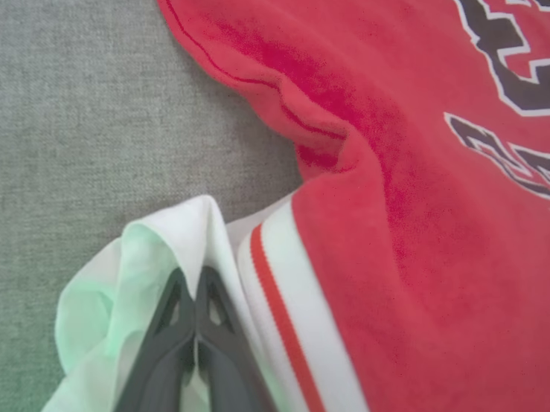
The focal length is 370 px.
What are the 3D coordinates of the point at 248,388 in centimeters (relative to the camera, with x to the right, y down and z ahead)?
(-0.4, 3.1, 6.2)

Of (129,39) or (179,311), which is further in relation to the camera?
(129,39)

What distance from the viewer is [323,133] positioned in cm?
11.3

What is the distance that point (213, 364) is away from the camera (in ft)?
0.220

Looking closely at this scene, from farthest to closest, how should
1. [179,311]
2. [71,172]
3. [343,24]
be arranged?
[343,24], [71,172], [179,311]

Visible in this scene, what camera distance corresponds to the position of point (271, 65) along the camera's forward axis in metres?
0.122

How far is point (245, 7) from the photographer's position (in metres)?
0.122

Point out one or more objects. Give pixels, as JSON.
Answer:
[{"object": "white sleeve", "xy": [113, 315]}]

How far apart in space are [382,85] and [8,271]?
0.411 feet

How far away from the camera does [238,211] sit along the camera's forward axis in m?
0.115

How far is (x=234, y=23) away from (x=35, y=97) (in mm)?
70

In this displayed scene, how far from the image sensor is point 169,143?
0.115 metres

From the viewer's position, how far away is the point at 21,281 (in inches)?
3.61

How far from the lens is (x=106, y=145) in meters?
0.108

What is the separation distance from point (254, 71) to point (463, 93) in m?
0.079

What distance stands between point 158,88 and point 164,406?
0.098m

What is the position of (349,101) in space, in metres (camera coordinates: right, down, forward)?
(0.022, -0.032, 0.118)

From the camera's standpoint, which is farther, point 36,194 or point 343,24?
point 343,24
